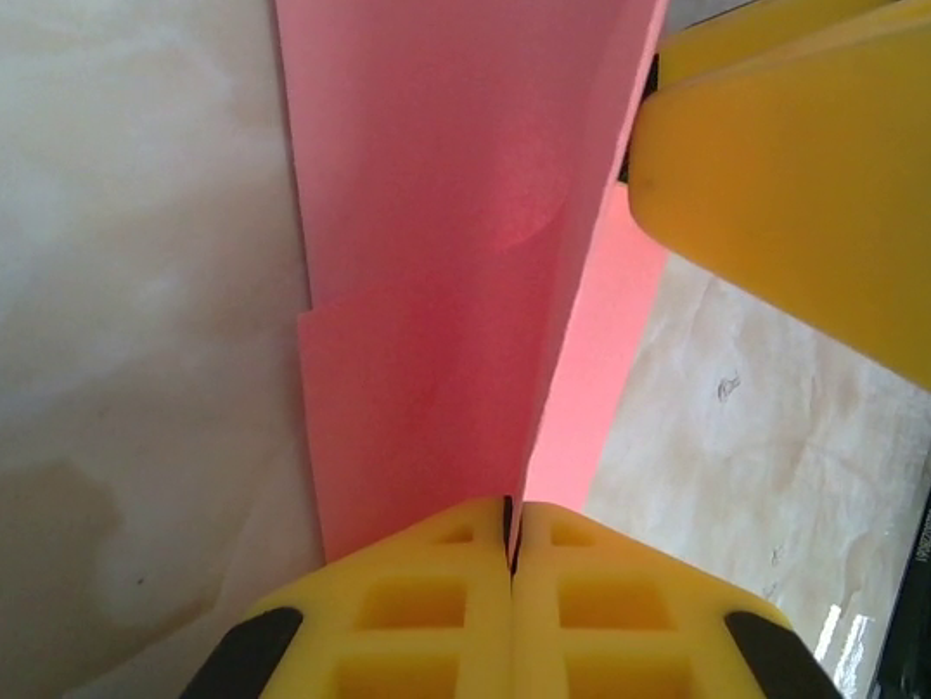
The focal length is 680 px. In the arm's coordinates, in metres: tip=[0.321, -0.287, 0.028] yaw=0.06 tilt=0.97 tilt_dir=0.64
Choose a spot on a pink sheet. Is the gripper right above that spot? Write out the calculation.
Pink sheet: pixel (471, 11)
Going straight down, the gripper lands at: (445, 518)
Offset right in the image: about -0.020 m (measured in the arm's xy plane; from this camera angle, the point appears right of the landing spot)
Offset up in the image: about 0.063 m
Image right, in the arm's axes = (cos(yaw), sin(yaw)) = (cos(0.06), sin(0.06)) = (0.998, 0.060)
Image up, in the arm's axes = (-sin(yaw), cos(yaw)) = (-0.060, 0.998)
Move = offset right * image right + offset up * image up = -0.020 * (0.998, 0.060) + 0.063 * (-0.060, 0.998) = (-0.024, 0.062) m
New position = tip + move = (0.321, -0.287) + (-0.024, 0.062) = (0.297, -0.225) m
Distance to move = sqrt((-0.024)^2 + 0.062^2) = 0.066 m
Lined up (within 0.02 m)? 0.066 >= 0.02, so no
